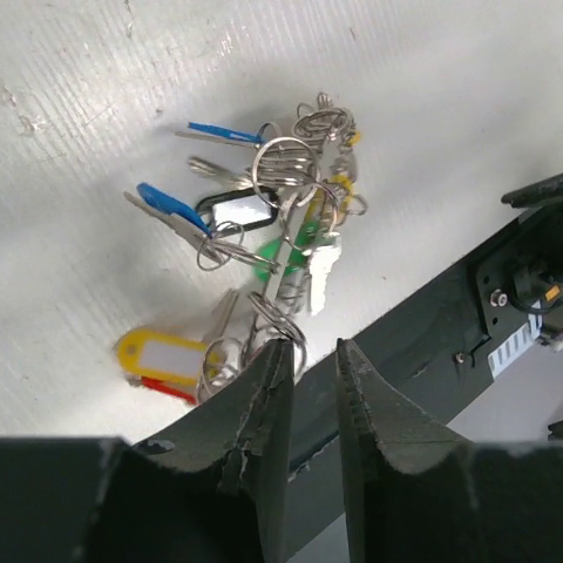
After spinning the image half a turn, is the yellow tag located at (158,357) on the left-hand side?
No.
To centre the yellow tag located at (158,357) in a zoomed-in view, which direction should the image itself be dragged, left or right?
Right.
If the photo were a map with north at the top, would the yellow tag located at (158,357) be north of the blue tag located at (158,199)?
No.
Which of the blue tag located at (158,199) or the yellow tag located at (158,357) would a wiper moving upward from the image's bottom border reach sooner?
The yellow tag.
